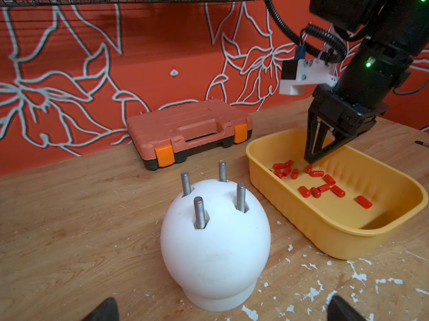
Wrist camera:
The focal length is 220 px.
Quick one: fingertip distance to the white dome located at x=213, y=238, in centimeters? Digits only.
8.7

